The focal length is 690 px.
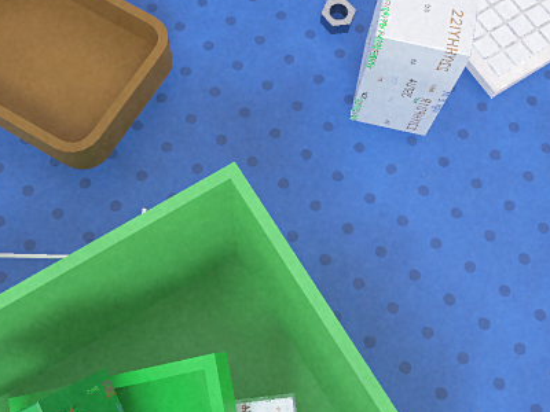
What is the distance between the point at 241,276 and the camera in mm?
512

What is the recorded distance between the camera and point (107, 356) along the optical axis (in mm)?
492

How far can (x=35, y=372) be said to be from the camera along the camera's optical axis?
479 millimetres

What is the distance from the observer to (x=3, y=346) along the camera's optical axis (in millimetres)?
388

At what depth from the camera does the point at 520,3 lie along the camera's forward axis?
0.576 m

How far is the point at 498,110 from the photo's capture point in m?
0.563

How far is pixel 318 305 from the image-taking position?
33.9 cm

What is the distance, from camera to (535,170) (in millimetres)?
548

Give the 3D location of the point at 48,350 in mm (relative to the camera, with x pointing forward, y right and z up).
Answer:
(450, -145, -93)

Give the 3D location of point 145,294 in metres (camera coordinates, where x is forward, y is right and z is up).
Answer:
(0.464, -0.087, -0.059)

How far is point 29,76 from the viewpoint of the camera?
0.557m
